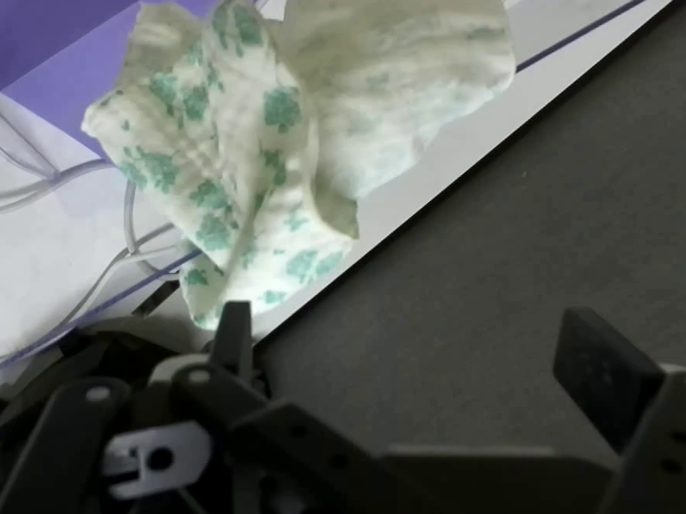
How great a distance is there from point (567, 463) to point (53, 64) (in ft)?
1.90

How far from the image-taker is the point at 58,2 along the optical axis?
0.50 m

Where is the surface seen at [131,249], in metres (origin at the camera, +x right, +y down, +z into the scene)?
(-0.254, -0.009, 0.668)

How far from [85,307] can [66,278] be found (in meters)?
0.05

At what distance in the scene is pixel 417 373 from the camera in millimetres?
647

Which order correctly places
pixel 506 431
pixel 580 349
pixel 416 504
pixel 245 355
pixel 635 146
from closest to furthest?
pixel 416 504
pixel 245 355
pixel 580 349
pixel 506 431
pixel 635 146

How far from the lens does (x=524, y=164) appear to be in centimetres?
68.9

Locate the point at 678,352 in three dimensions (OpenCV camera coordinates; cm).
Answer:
(28.1, 8.1, 50.2)

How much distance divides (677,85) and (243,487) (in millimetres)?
672

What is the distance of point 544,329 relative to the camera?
585mm

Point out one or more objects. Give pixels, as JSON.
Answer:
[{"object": "cloth", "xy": [266, 141]}]

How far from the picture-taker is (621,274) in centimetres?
56.2

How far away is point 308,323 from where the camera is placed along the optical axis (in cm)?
78.3

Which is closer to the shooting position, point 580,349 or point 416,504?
point 416,504

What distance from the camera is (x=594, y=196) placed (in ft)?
2.02

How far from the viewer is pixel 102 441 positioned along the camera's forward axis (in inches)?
3.65

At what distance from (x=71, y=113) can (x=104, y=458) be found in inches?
21.86

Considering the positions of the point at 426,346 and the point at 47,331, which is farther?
the point at 47,331
